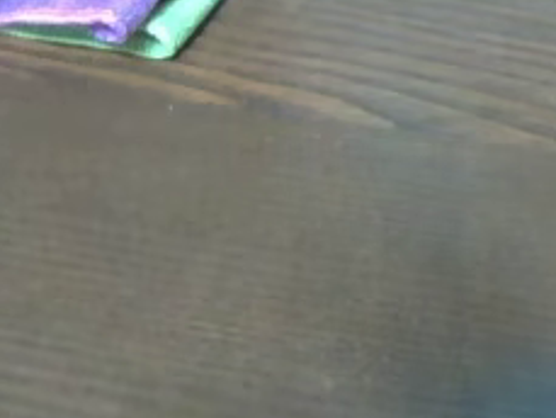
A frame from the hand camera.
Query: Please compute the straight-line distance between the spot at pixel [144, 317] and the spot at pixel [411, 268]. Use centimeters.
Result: 8.5cm
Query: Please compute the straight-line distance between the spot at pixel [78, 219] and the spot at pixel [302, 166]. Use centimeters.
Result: 7.7cm
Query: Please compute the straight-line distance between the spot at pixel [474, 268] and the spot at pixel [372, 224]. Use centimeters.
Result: 3.9cm
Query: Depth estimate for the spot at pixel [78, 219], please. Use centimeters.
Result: 28.9cm
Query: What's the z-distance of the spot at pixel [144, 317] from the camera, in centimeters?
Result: 25.9cm
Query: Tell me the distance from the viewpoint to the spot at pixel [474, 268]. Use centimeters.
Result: 26.0cm
